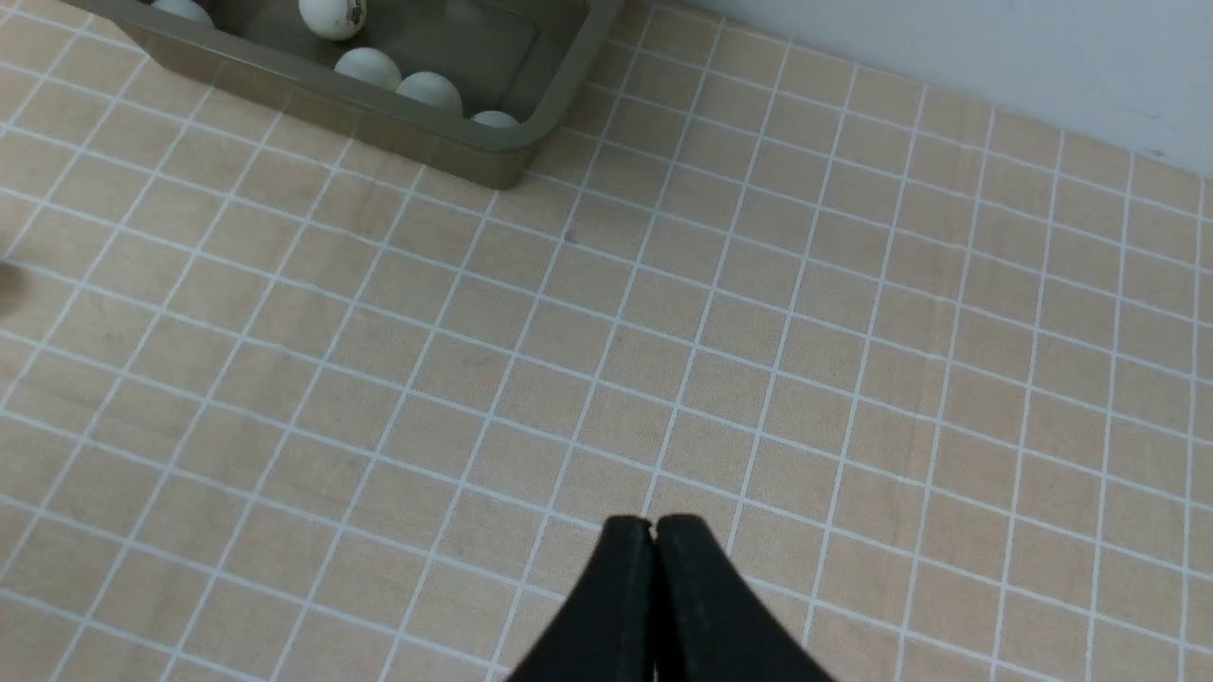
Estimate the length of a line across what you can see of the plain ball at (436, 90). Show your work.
Real size ≈ 3.4 cm
Edge pixels: (404, 78), (461, 99)
Size in the image = √((461 - 404)² + (99 - 78)²) = 61 px
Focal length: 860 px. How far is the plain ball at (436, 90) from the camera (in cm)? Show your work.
Depth = focal length × real size / size in the image = 860 × 3.4 / 61 = 47.9 cm
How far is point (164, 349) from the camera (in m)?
0.47
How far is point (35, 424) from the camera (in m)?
0.45
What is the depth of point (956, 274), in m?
0.53
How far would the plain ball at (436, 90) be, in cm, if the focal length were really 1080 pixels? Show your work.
Depth = focal length × real size / size in the image = 1080 × 3.4 / 61 = 60.2 cm
